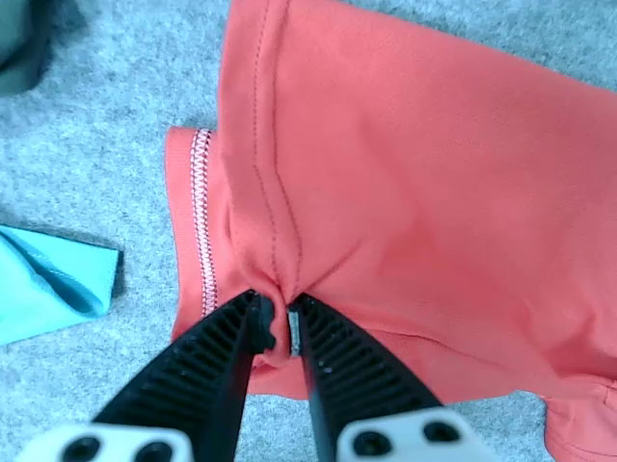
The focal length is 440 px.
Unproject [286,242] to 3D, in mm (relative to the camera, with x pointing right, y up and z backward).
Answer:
(-3, -5, -149)

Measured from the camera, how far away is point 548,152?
15.4cm

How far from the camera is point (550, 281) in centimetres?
17.2

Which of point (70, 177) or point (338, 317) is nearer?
point (338, 317)

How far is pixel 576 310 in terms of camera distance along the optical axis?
0.578 ft

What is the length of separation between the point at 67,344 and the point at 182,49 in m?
0.14

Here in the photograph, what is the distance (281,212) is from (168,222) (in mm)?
62

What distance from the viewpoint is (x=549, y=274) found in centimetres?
17.1

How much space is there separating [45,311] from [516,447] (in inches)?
9.57

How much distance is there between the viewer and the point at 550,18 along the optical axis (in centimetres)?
16.9

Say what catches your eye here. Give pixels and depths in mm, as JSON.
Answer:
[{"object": "red shirt", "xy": [405, 192], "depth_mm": 159}]

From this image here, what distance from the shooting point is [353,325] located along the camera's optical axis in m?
0.11

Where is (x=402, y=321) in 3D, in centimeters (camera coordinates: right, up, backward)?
(4.1, -3.8, -17.2)

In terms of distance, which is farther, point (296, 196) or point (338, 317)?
point (296, 196)

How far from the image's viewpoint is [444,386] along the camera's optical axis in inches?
7.37

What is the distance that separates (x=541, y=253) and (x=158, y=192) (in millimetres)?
154

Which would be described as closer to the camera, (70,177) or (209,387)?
(209,387)

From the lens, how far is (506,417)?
0.23 metres
